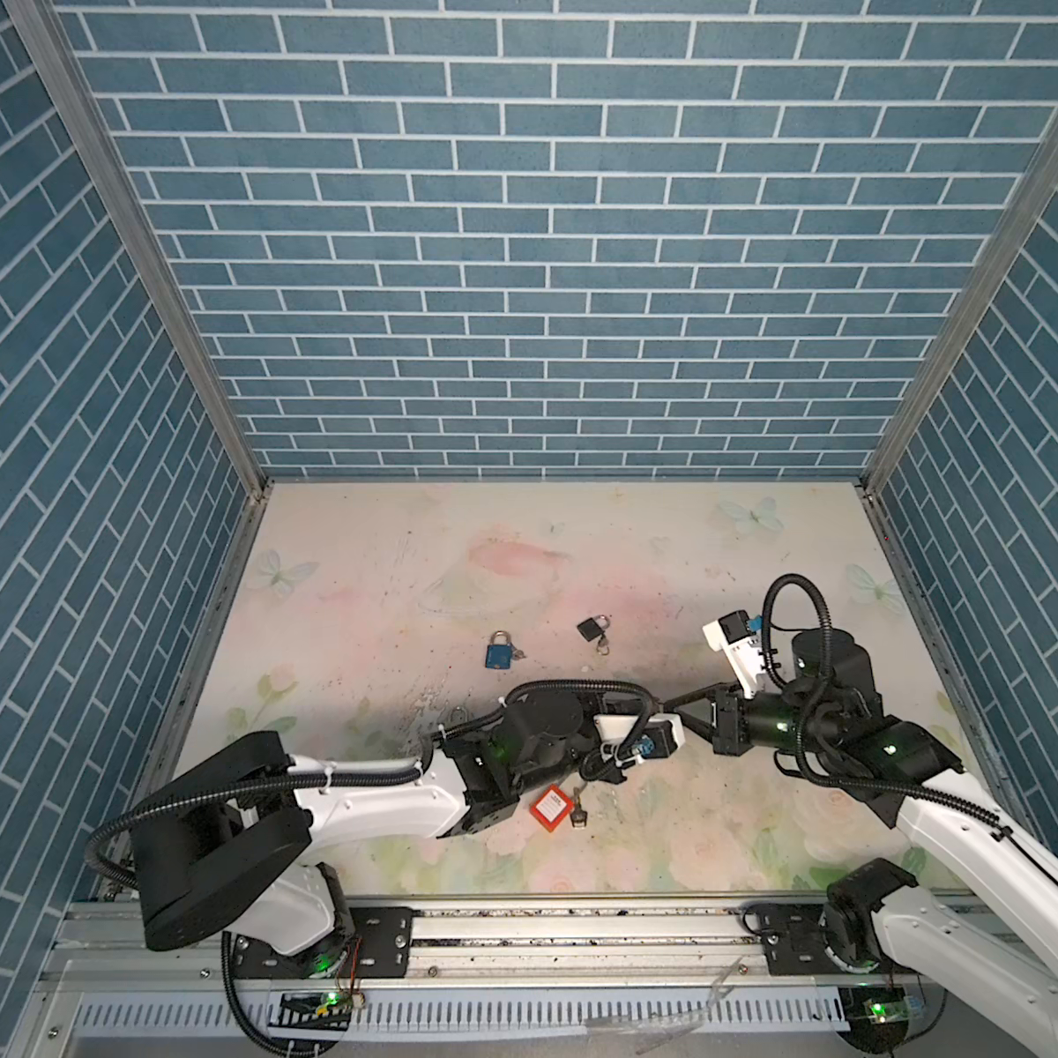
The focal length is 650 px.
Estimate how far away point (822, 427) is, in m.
1.186
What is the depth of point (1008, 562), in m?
0.920
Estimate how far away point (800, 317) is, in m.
1.008
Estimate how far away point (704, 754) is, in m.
0.902
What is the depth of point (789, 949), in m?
0.749
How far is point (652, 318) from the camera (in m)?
1.013
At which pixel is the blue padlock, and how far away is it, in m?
(498, 653), 0.993 m
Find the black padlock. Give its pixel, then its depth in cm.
(591, 629), 102.6 cm
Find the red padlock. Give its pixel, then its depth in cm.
(552, 808), 83.9 cm
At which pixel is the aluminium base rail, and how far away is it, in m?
(726, 977), 0.732 m
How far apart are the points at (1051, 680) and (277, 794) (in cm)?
93.3
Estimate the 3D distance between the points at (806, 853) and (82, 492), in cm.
101.1
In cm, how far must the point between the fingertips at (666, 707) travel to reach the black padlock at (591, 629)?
28.3
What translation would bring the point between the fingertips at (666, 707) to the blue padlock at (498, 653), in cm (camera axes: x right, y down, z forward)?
-21.1, -2.1, 23.6
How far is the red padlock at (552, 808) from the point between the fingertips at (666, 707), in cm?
21.6
